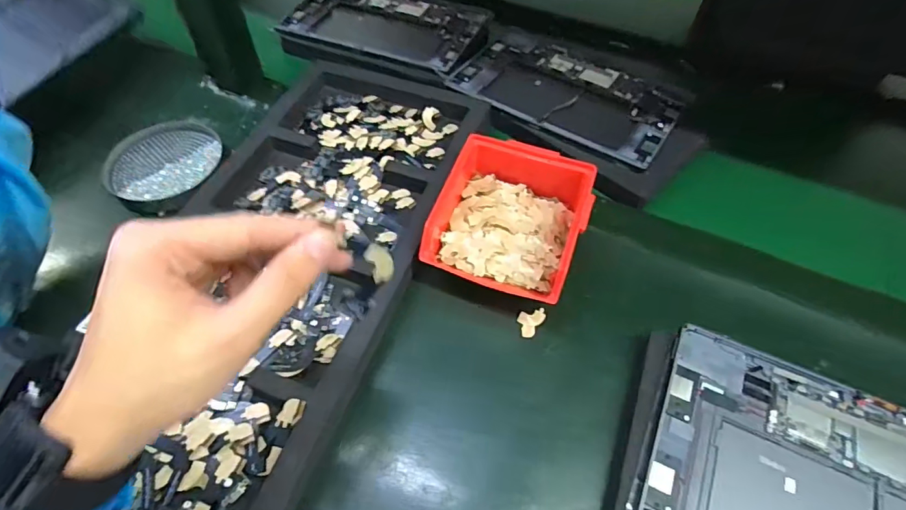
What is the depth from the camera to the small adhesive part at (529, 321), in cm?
41.4
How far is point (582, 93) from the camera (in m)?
0.565
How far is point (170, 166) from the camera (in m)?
0.503
